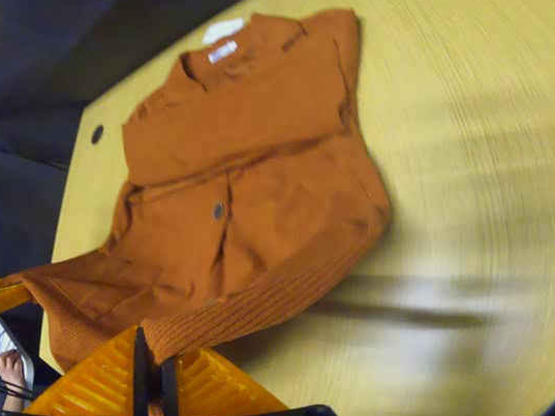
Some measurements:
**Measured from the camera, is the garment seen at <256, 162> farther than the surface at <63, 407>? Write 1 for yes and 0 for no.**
1

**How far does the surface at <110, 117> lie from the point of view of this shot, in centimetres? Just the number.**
67.2

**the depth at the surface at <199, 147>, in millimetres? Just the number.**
429

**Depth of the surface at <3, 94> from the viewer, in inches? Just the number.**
21.3

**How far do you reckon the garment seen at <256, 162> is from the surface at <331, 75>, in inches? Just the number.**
5.5

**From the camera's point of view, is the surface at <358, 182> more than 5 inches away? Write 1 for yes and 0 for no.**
1

